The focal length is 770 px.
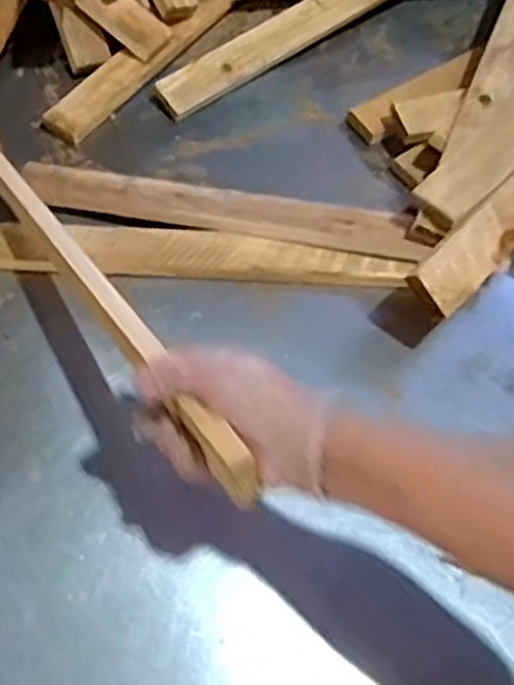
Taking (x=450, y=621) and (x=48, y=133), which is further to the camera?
(x=48, y=133)

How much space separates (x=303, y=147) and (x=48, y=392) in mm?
418

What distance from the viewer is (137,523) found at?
2.098 feet

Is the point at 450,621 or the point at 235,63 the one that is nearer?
the point at 450,621

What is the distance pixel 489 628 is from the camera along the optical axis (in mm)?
625

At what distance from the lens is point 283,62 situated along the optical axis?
957 millimetres

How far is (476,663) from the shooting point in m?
0.615

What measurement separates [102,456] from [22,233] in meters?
0.250

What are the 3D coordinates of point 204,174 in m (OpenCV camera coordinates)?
(-0.060, -0.191, 0.855)

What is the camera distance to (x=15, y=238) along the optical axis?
2.462 ft

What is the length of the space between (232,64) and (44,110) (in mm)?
235

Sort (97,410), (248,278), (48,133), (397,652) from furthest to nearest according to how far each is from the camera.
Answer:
(48,133) > (248,278) > (97,410) > (397,652)

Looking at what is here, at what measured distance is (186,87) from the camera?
88.8 cm

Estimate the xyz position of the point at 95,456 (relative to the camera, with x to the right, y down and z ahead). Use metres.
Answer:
(-0.142, 0.099, 0.665)

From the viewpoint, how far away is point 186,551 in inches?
24.84

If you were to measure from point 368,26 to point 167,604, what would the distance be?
2.545 ft

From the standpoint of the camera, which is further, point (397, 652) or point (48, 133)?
point (48, 133)

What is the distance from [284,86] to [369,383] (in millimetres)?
411

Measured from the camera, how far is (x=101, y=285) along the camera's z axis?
0.595 m

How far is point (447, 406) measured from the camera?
2.431ft

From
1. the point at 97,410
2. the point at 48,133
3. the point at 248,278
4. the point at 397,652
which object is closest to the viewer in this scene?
the point at 397,652

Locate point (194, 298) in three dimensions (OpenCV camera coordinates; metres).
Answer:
(-0.063, -0.044, 0.749)

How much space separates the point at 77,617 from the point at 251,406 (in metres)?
0.245
